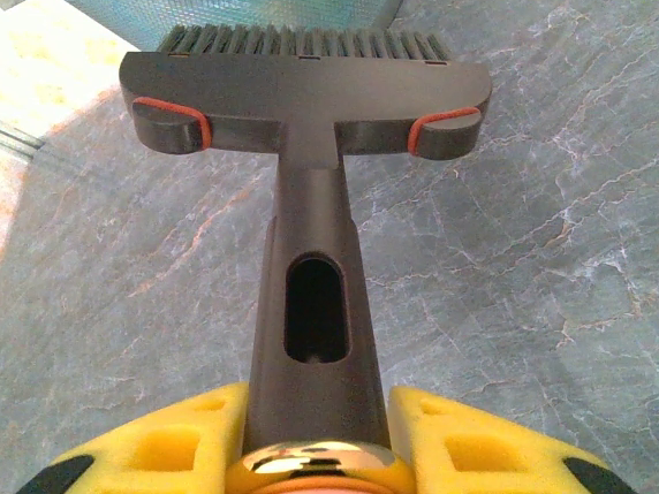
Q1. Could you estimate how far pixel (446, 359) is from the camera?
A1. 9.5 inches

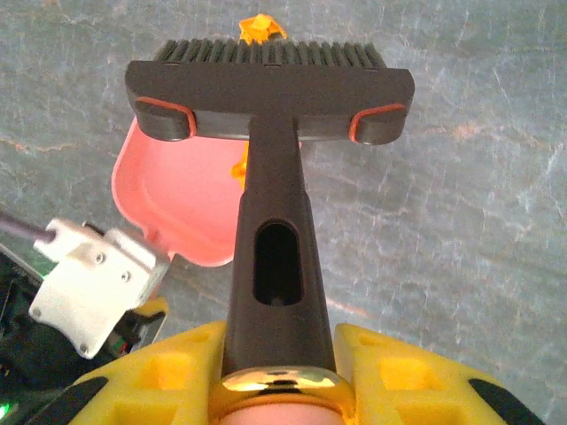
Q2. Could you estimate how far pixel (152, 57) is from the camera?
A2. 11.9 inches

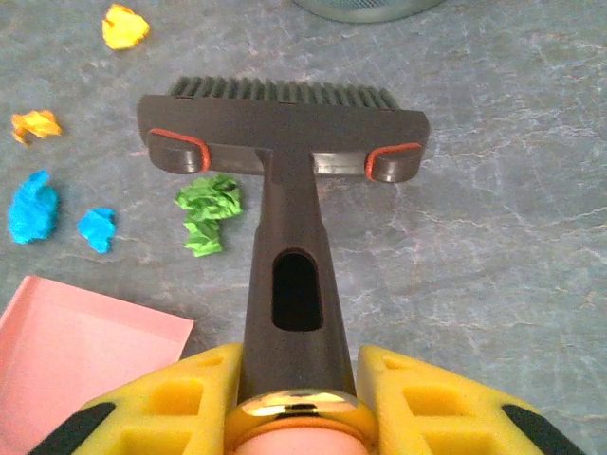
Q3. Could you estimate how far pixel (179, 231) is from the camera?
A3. 12.4 inches

